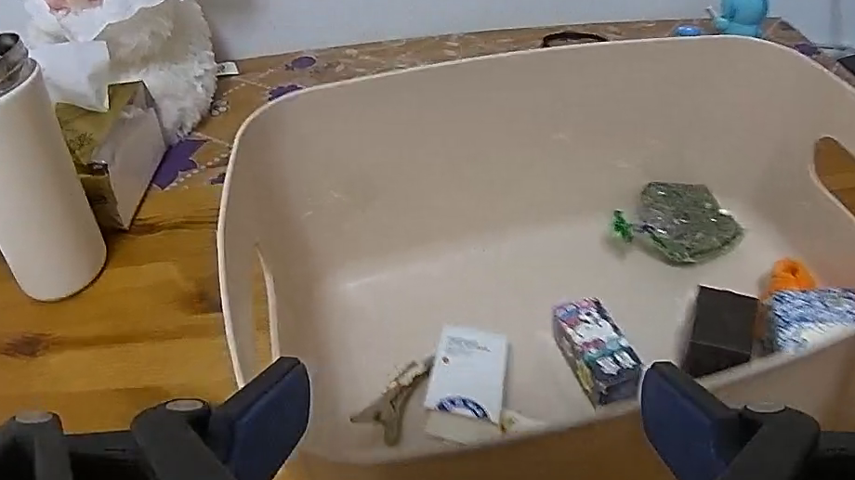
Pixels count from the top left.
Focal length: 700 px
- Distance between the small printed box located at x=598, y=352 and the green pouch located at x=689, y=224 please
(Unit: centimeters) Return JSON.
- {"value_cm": 10.9}
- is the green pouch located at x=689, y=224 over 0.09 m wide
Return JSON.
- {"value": false}
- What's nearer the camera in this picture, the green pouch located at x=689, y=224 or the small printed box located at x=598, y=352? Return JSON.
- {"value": "small printed box"}
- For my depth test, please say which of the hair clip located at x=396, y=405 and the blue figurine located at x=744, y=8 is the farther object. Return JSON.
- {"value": "blue figurine"}
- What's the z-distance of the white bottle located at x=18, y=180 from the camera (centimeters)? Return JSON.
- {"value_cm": 30.9}
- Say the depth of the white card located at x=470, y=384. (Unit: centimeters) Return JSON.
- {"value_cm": 27.5}
